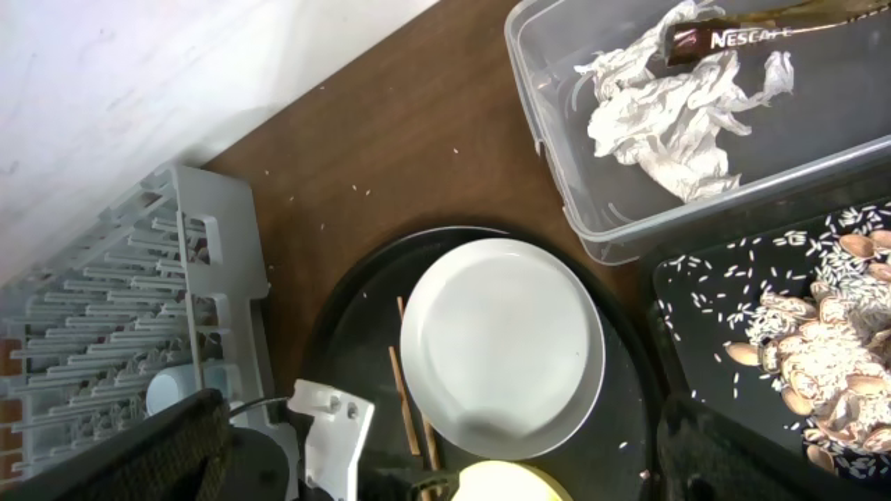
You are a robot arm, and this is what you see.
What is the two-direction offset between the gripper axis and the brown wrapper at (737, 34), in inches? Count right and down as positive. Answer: 8.0, -3.1
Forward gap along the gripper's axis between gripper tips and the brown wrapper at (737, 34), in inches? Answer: 10.9
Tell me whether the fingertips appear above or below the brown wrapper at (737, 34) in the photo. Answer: below
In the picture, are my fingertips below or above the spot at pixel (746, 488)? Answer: above
